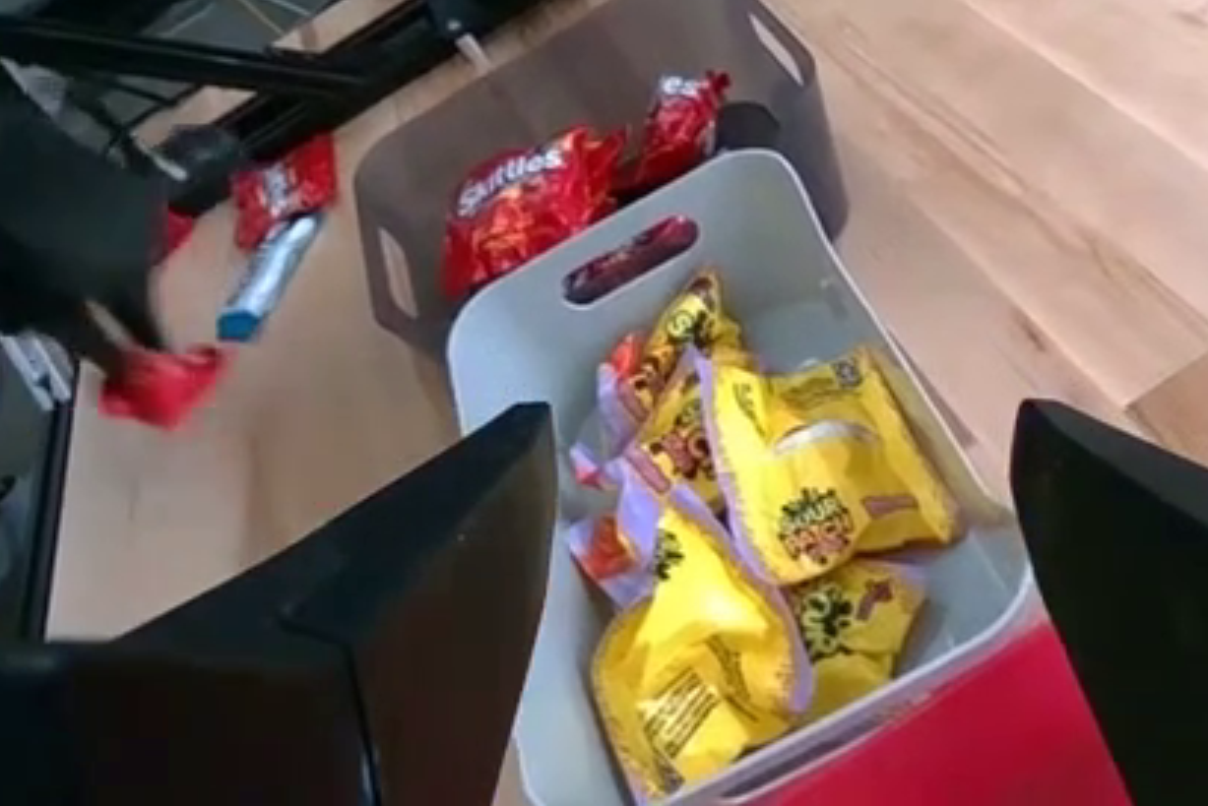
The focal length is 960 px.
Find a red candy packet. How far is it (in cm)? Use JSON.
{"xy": [533, 193], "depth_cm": 41.7}
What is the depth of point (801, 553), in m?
0.298
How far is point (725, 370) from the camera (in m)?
0.342
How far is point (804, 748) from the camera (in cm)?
21.6
